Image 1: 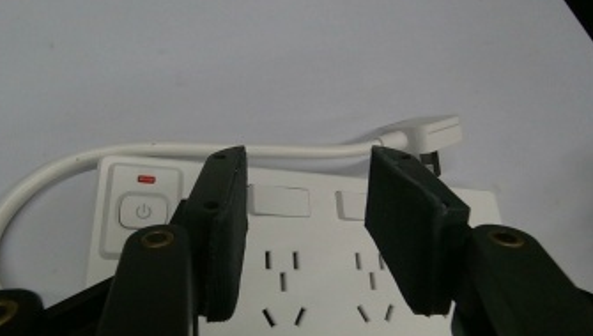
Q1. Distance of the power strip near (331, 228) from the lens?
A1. Approx. 18 centimetres

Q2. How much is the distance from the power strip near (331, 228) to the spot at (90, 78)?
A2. Approx. 14 centimetres

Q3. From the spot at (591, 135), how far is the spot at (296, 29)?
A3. Approx. 28 centimetres

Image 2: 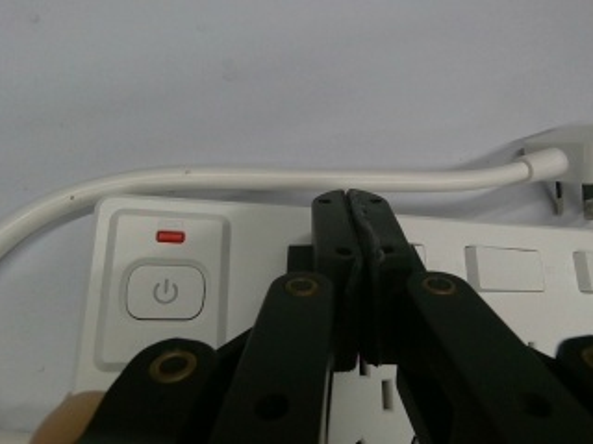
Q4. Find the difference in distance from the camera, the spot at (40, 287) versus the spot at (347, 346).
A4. Approx. 4 centimetres

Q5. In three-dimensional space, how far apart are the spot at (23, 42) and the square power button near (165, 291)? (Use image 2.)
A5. Approx. 10 centimetres

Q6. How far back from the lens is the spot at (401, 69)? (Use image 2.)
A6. Approx. 17 centimetres

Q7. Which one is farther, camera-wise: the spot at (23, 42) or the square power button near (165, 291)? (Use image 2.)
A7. The spot at (23, 42)

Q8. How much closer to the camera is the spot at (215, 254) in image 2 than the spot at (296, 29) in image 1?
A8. 15 centimetres

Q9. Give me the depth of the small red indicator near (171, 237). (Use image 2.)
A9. Approx. 10 centimetres

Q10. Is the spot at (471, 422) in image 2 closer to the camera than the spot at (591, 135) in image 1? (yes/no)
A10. Yes

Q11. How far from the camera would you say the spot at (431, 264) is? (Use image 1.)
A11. Approx. 8 centimetres

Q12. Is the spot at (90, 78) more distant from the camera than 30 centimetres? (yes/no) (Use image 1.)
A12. No

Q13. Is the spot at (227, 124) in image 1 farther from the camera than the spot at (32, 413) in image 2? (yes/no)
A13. Yes

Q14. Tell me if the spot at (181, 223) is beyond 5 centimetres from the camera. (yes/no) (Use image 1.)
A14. Yes

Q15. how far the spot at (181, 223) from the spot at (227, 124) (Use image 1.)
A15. Approx. 13 centimetres

